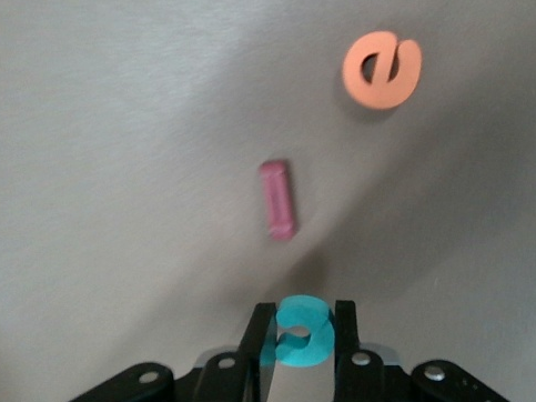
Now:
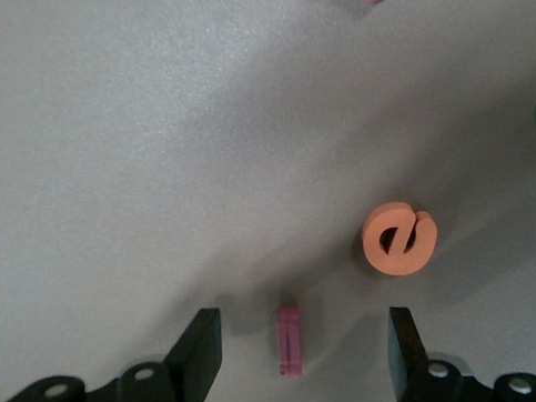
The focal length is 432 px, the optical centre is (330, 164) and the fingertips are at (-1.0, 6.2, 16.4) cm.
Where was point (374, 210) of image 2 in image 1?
[352, 42]
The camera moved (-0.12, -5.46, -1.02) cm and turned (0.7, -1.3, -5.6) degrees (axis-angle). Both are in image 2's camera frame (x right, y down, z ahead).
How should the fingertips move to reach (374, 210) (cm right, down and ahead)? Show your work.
Match in image 1: (352, 42)
Lens distortion: small
Corrected for the turn = (352, 42) rotated by (-0.7, 1.3, 5.6) degrees = (373, 51)
Parallax in y = 51 - 210 = -159 px
Pixels from centre = 51 - 164 = -113 px
Depth = (focal length * move down - pixels from centre * move ahead) / parallax = (432 * (-5.46) - (-113) * (-1.02)) / (-159) = (-2358.72 - 115.26) / (-159) = -2473.98 / (-159) = 15.6 cm
Right of the camera = (x - centre x) * depth / focal length = (374 - 330) * 15.6 / 432 = 1.6 cm
Down from the camera = (y - centre y) * depth / focal length = (210 - 164) * 15.6 / 432 = 1.7 cm
Offset = (right, down, depth) - fingertips = (1.6, 1.7, 15.6) - (-1.0, 6.2, 16.4) = (2.6, -4.5, -0.8) cm
Would the fingertips close on that exact spot? no
